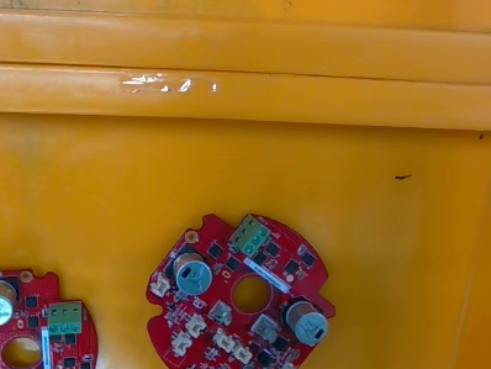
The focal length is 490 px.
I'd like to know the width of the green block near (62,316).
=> About 16 mm
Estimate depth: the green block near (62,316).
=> About 236 mm
